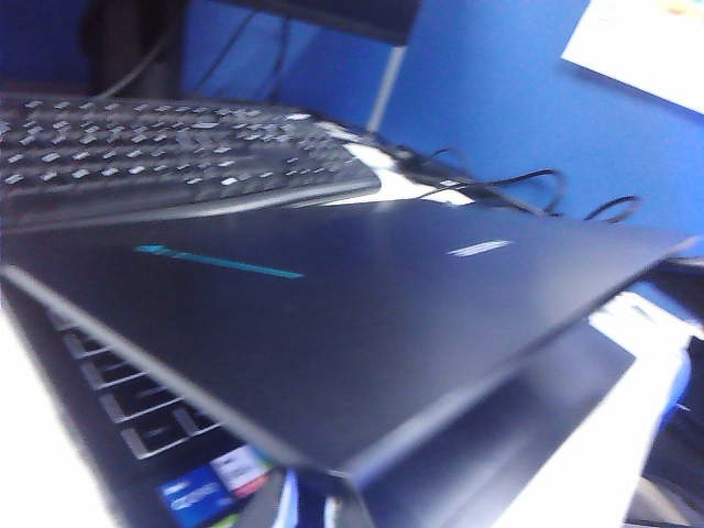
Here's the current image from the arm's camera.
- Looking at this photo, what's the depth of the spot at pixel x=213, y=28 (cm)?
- Roughly 57.9 cm.
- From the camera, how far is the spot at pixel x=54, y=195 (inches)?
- Roughly 11.6 in.
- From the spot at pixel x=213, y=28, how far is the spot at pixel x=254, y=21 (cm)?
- Roughly 5.9 cm.
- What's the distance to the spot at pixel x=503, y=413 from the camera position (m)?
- Roughly 0.277 m.
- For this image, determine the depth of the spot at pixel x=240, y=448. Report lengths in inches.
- Roughly 8.0 in.
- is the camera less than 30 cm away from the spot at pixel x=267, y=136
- No.
